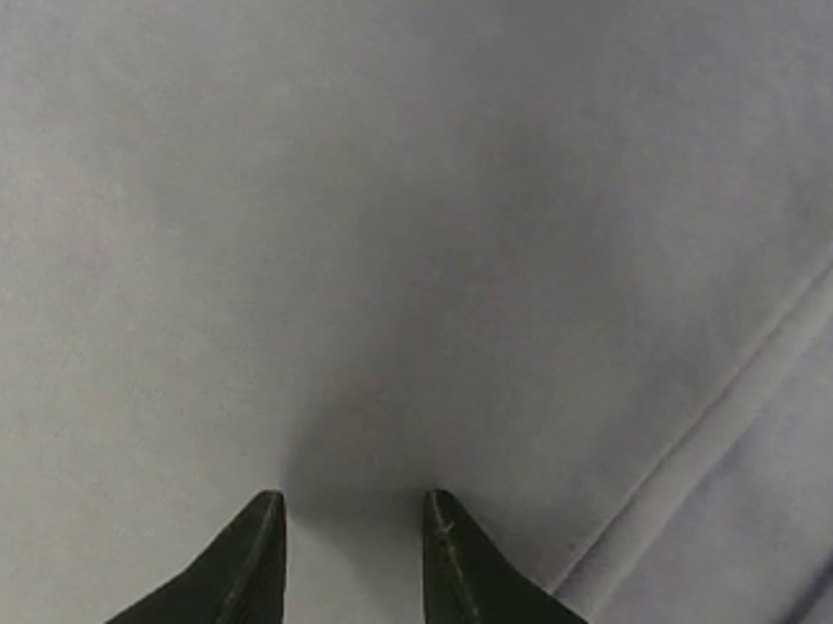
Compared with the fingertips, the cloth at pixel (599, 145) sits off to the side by three centimetres to the right.
